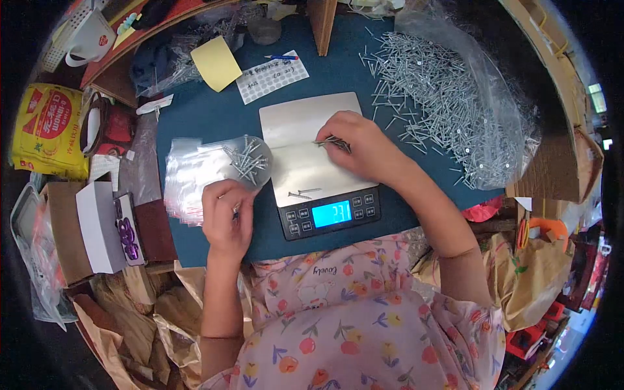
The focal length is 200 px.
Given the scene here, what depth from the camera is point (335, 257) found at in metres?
0.350

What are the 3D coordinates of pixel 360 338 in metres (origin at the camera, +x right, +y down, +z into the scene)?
(0.059, 0.176, 0.192)

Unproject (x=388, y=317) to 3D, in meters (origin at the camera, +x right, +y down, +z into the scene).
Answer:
(0.099, 0.160, 0.208)

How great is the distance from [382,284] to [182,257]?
0.370 metres

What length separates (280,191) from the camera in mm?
291

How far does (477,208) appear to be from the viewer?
50.5cm

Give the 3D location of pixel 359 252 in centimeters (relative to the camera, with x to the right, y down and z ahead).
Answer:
(8.7, 11.0, 35.6)

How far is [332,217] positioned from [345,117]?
15.5 centimetres

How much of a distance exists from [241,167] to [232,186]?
0.040 m

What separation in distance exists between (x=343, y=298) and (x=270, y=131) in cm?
28.6

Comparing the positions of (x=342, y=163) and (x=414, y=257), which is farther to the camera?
(x=414, y=257)

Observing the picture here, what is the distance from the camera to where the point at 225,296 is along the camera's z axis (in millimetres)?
250

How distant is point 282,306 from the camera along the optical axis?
11.78 inches

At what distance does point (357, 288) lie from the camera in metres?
0.299

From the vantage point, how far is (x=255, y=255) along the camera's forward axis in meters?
0.324

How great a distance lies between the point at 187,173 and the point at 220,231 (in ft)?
0.609

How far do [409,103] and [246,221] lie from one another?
0.356 metres

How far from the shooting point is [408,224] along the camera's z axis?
0.334 meters

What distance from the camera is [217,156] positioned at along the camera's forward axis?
1.036 feet
